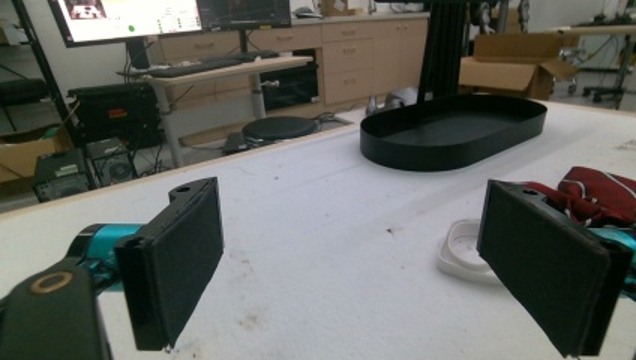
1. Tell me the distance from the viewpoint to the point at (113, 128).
2350mm
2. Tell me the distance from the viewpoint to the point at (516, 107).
511mm
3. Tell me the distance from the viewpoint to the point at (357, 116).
2925mm
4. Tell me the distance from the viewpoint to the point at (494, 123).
502mm
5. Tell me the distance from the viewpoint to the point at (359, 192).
326mm
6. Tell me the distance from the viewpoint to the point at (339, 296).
205mm
